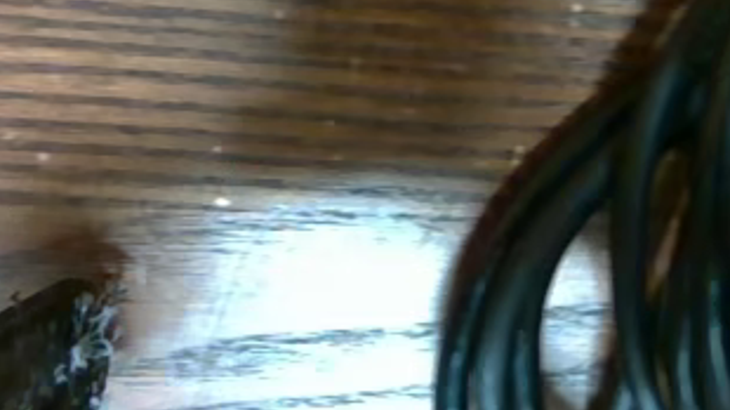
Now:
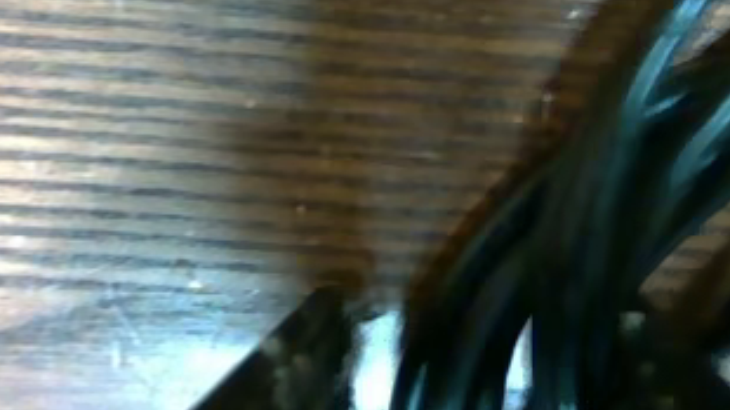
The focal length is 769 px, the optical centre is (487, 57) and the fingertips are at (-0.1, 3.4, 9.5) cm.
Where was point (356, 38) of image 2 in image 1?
out of view
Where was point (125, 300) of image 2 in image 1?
[152, 218]
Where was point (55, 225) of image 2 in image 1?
[81, 140]
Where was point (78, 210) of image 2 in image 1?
[104, 126]
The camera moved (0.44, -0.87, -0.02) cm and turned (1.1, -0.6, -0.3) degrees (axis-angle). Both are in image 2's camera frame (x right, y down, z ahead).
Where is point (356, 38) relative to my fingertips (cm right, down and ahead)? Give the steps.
In image 1: out of view, so can't triangulate
Depth ≈ 8.6 cm
Right of the camera = (x − centre x) × depth / focal length = (356 − 487) × 8.6 / 769 = -1.5 cm
Down from the camera = (y − centre y) × depth / focal length = (38 − 57) × 8.6 / 769 = -0.2 cm
From the fingertips = (right, down, depth) − fingertips = (-1.5, -0.2, 8.6) − (-0.1, 3.4, 9.5) = (-1.4, -3.6, -0.9) cm
Is that point where the fingertips would close? no
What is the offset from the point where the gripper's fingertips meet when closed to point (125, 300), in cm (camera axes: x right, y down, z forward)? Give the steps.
In image 1: (152, 218)
Lens distortion: small
With the camera's turn undone = (152, 218) rotated by (-1.1, 0.6, 0.3) degrees = (159, 231)
Disparity in y = 231 − 300 = -69 px
Pixels from centre = 231 − 57 = 174 px
Depth = (focal length × move down − pixels from centre × move ahead) / disparity = (769 × (-0.87) − 174 × (-0.02)) / (-69) = (-669.03 − (-3.48)) / (-69) = -665.55 / (-69) = 9.6 cm
Right of the camera = (x − centre x) × depth / focal length = (125 − 487) × 9.6 / 769 = -4.5 cm
Down from the camera = (y − centre y) × depth / focal length = (300 − 57) × 9.6 / 769 = 3.0 cm
From the fingertips = (right, down, depth) − fingertips = (-4.5, 3.0, 9.6) − (-0.1, 3.4, 9.5) = (-4.4, -0.4, 0.1) cm
Is that point where the fingertips would close? maybe
